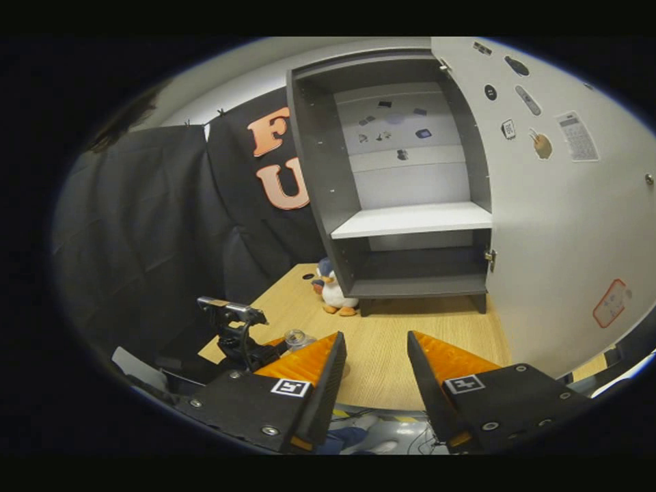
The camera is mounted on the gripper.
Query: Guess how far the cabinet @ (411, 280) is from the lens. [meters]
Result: 0.607 meters
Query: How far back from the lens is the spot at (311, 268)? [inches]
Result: 45.0 inches
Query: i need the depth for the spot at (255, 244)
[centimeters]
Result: 133.0 centimeters
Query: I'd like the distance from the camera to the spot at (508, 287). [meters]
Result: 0.293 meters
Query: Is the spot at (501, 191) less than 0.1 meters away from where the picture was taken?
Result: no
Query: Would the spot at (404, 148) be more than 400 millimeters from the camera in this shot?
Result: yes
